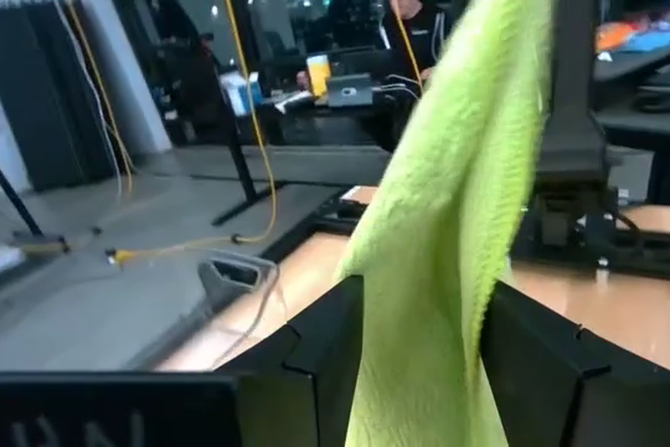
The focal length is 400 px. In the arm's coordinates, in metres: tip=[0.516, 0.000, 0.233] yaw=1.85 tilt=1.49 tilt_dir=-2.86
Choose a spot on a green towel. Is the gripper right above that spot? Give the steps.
Green towel: pixel (451, 236)
Going straight down, the gripper lands at: (422, 297)
Offset right in the image ≈ 0.009 m
Offset up in the image ≈ 0.003 m
Image right, in the arm's axes = (cos(yaw), sin(yaw)) = (cos(1.85), sin(1.85)) = (-0.276, 0.961)
Image up, in the arm's axes = (-sin(yaw), cos(yaw)) = (-0.961, -0.276)
Move = offset right · image right + offset up · image up = 0.009 · (-0.276, 0.961) + 0.003 · (-0.961, -0.276) = (-0.005, 0.008) m
Target = tip + move = (0.516, 0.000) + (-0.005, 0.008) = (0.511, 0.008) m
Distance to move = √((-0.005)² + 0.008²) = 0.009 m
Lined up (within 0.02 m)? 0.009 < 0.02, so yes
